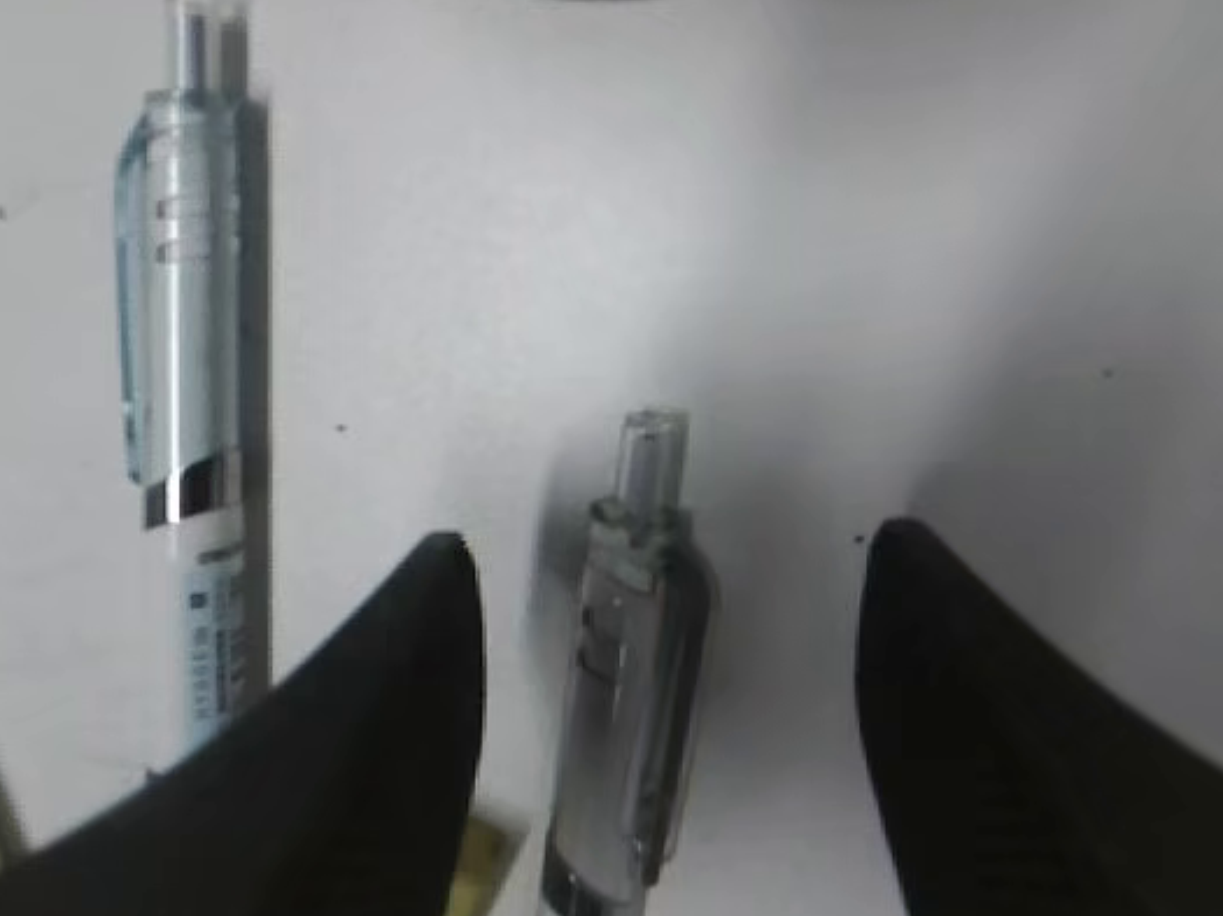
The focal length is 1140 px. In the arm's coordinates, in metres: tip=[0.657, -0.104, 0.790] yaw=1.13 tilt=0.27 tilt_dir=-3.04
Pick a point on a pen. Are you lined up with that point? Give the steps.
Pen: at (625, 681)
Spot straight below the gripper: (675, 607)
Error right in the image ≈ -0.006 m
Error up in the image ≈ -0.008 m
Image right, in the arm's axes = (cos(yaw), sin(yaw)) = (cos(1.13), sin(1.13)) = (0.427, 0.904)
Image up, in the arm's axes = (-sin(yaw), cos(yaw)) = (-0.904, 0.427)
Move = error right × image right + error up × image up = -0.006 × (0.427, 0.904) + (-0.008) × (-0.904, 0.427) = (0.005, -0.009) m
Target = tip + move = (0.657, -0.104) + (0.005, -0.009) = (0.662, -0.113) m
Length of the move = √(0.005² + (-0.009)²) = 0.010 m
Lined up (within 0.02 m)? 0.010 < 0.02, so yes
